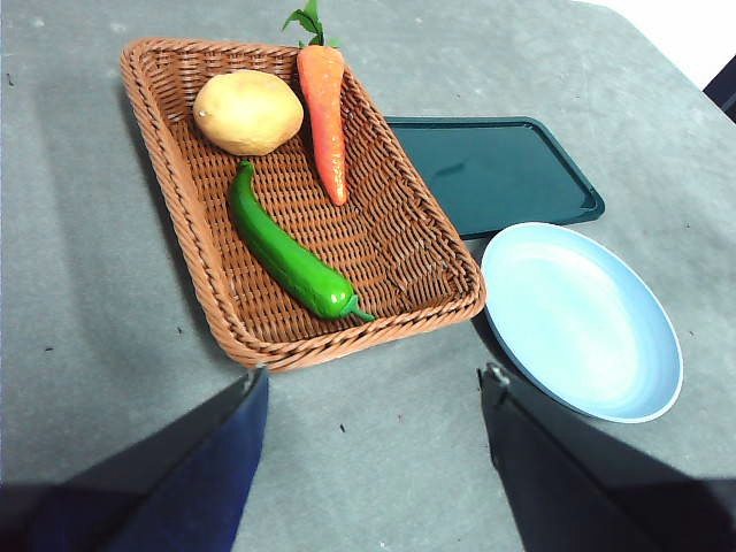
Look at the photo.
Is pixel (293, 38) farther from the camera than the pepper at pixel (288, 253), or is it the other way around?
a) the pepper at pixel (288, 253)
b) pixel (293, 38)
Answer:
b) pixel (293, 38)
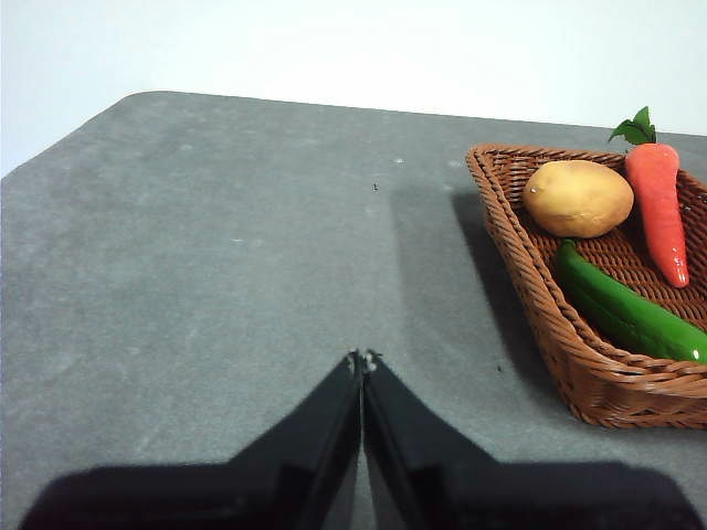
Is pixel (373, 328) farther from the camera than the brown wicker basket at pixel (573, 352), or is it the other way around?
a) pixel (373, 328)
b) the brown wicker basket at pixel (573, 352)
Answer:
a) pixel (373, 328)
